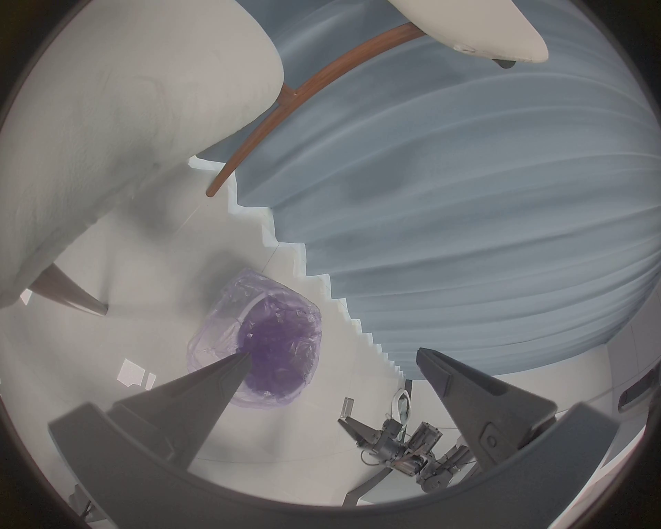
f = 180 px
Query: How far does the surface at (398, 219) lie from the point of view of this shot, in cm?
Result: 52.4 centimetres
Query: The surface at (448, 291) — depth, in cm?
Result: 67.1 centimetres
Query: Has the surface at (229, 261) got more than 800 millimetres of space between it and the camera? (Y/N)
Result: N
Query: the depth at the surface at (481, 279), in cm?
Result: 51.5 centimetres
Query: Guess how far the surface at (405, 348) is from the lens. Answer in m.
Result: 1.211 metres
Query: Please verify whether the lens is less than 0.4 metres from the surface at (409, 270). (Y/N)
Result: N
